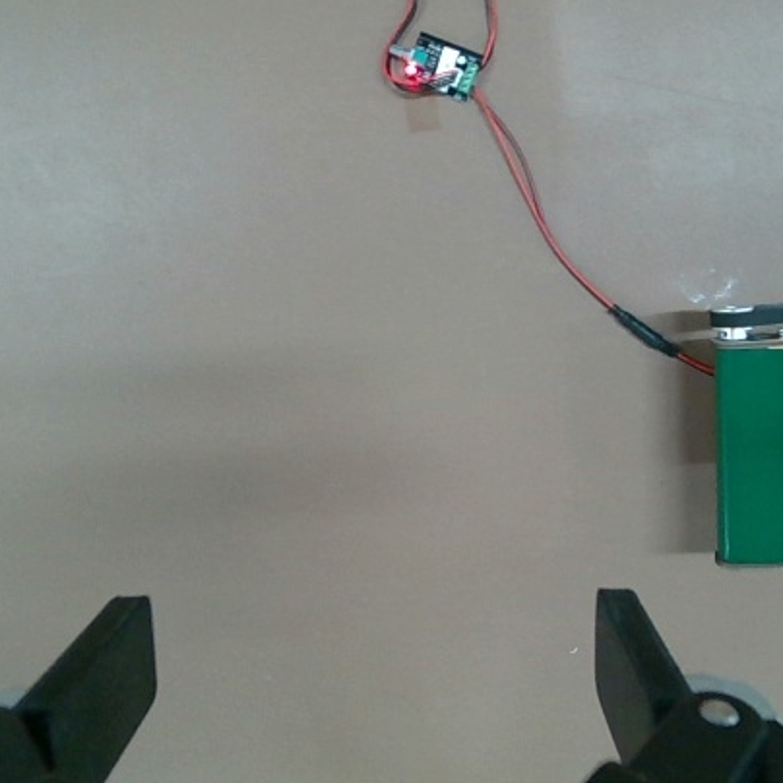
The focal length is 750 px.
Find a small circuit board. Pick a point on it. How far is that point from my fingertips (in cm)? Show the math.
Where the fingertips would meet: pixel (379, 610), depth ≈ 16.4 cm
Small circuit board: pixel (440, 66), depth ≈ 53.3 cm
Ahead = object depth - fingertip depth = 53.3 - 16.4 = 36.9 cm
Right of the fingertips ≈ 2.1 cm
Down from the fingertips ≈ -24.7 cm
Total distance = sqrt(ahead^2 + right^2 + down^2) = sqrt(36.9^2 + 2.1^2 + (-24.7)^2) = 44.5 cm
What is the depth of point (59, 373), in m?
0.59
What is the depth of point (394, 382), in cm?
57.8
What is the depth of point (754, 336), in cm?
49.9
